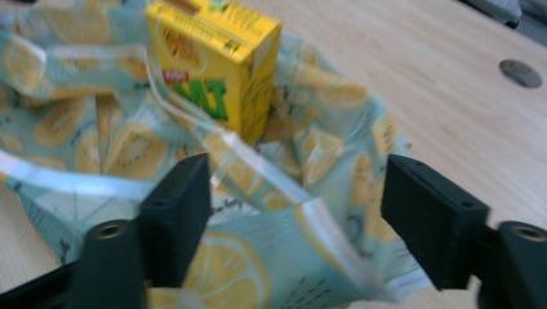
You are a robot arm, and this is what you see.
From the camera, how far is the bag near <129, 148>? (in centimeters) Round it. The range from the camera to the bag near <129, 148> is 19 centimetres.
Which has the larger depth value, the surface at <447, 193> or the carton near <212, 63>? As for the surface at <447, 193> and the carton near <212, 63>, the farther away is the carton near <212, 63>.
When you look at this photo, can you tell me which of the two, the surface at <214, 59> or the surface at <427, 34>, is positioned farther away from the camera that took it? For the surface at <214, 59> versus the surface at <427, 34>, the deeper object is the surface at <427, 34>.
Tell me the distance from the viewpoint to the surface at <449, 178>. (in centimeters) Round it. The surface at <449, 178> lies at roughly 24 centimetres from the camera.
Could you estimate how far the surface at <471, 262> is from the camera? (in centimeters) Round it. Measured from the camera, the surface at <471, 262> is 7 centimetres away.
Is it more than 16 centimetres from the camera to the surface at <537, 192>? yep
